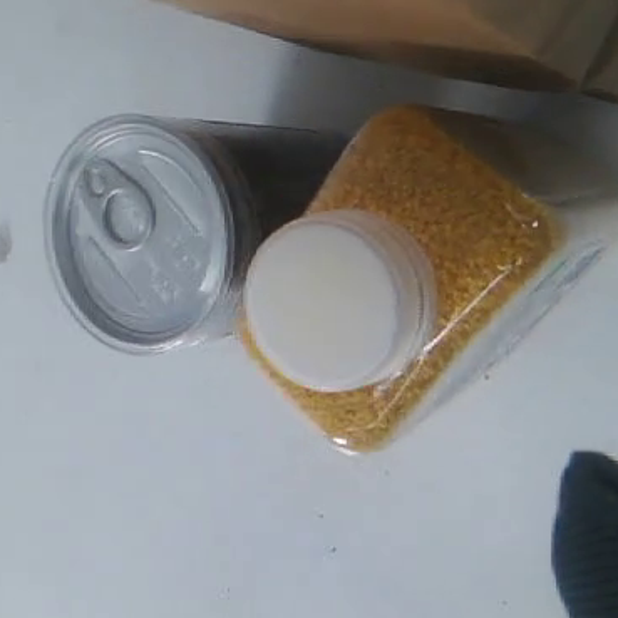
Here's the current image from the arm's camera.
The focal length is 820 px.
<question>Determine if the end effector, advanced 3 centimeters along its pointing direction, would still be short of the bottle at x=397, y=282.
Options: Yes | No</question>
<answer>Yes</answer>
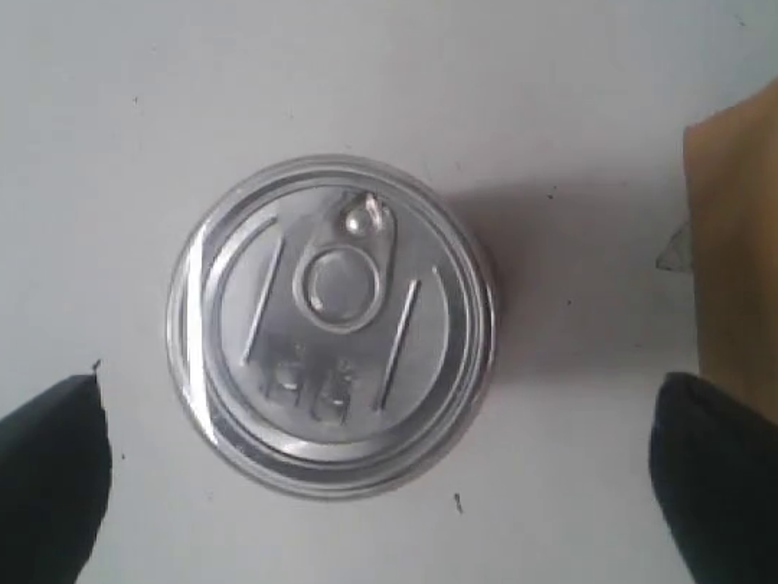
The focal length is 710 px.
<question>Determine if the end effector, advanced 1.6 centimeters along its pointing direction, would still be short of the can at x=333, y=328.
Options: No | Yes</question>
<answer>Yes</answer>
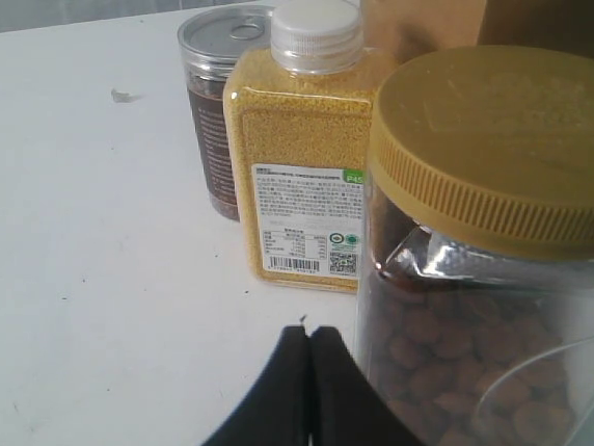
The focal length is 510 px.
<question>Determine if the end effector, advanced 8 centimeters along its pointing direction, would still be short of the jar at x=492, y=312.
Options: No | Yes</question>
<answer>No</answer>
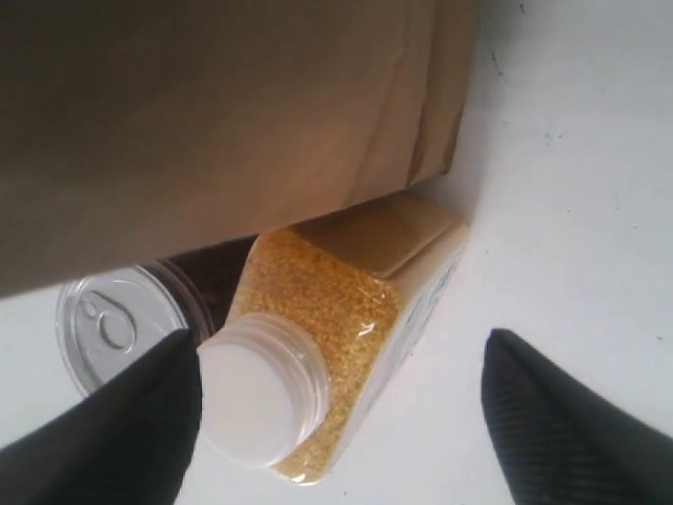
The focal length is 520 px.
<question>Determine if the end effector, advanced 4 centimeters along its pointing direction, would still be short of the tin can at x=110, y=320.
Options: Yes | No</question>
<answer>Yes</answer>
